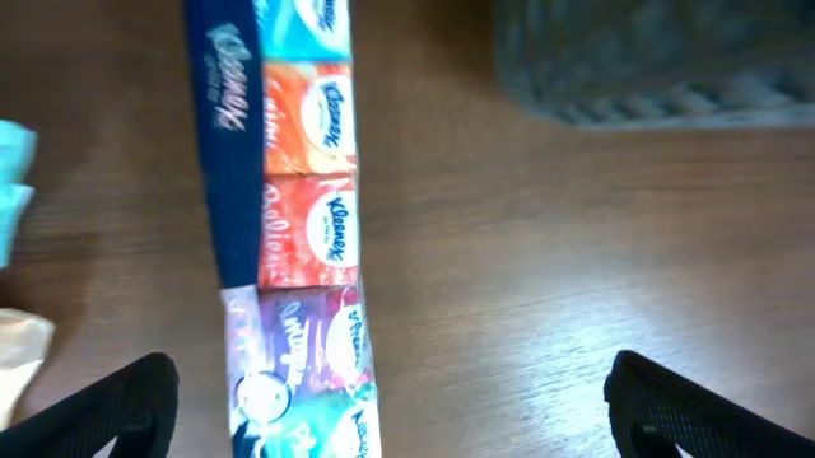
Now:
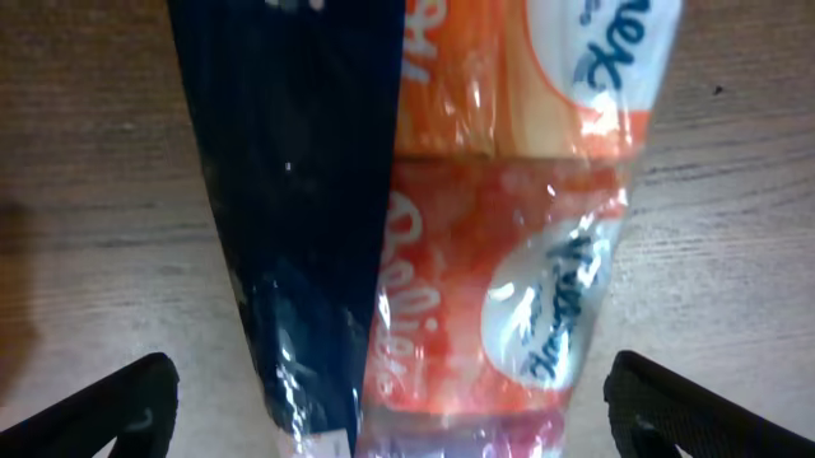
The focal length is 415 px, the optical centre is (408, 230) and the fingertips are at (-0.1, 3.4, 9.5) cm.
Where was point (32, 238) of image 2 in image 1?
[95, 249]
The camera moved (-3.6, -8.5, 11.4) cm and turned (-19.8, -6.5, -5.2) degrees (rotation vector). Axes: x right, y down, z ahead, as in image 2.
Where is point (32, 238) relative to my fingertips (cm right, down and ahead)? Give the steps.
Match in image 1: (95, 249)
Lens distortion: small
Without the rotation = (95, 249) rotated by (19.8, 6.5, 5.2) degrees = (155, 79)
Shift in y = 79 - 238 = -159 px
Pixels from centre = 79 - 230 = -151 px
Depth = (focal length · move down - pixels from centre · move ahead) / shift = (415 · (-8.5) - (-151) · 11.4) / (-159) = (-3527.5 - (-1721.4)) / (-159) = -1806.1 / (-159) = 11.4 cm
Right of the camera ≈ -10.5 cm
Down from the camera ≈ 0.2 cm
From the fingertips = (right, down, depth) - fingertips = (-10.5, 0.2, 11.4) - (-0.1, 3.4, 9.5) = (-10.4, -3.2, 1.9) cm
Between the fingers? no
